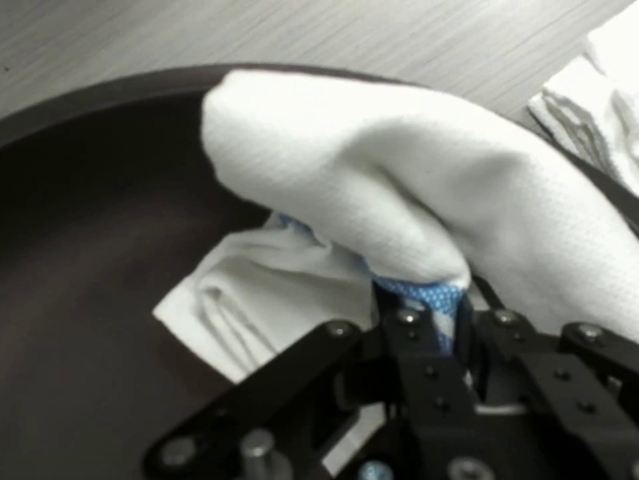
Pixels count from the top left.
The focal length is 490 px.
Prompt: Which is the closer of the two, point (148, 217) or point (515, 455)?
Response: point (515, 455)

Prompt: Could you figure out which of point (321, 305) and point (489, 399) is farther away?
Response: point (321, 305)

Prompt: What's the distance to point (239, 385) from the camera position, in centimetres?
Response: 10.0 centimeters

